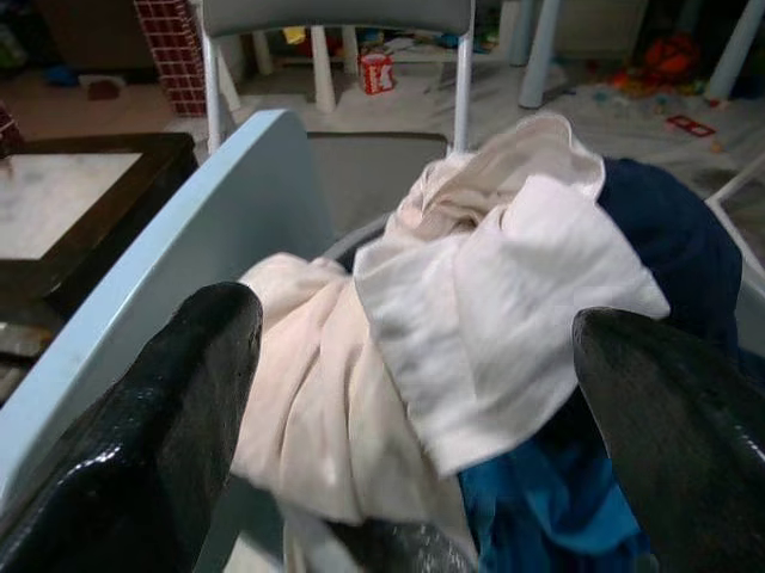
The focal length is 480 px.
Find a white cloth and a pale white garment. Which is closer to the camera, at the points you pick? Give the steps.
White cloth: at (500, 245), depth: about 17.4 cm
Pale white garment: at (328, 441), depth: about 20.0 cm
Depths: 17.4 < 20.0
Answer: white cloth
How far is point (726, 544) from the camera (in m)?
0.060
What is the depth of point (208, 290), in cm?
9.4
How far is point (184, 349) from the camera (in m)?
0.070
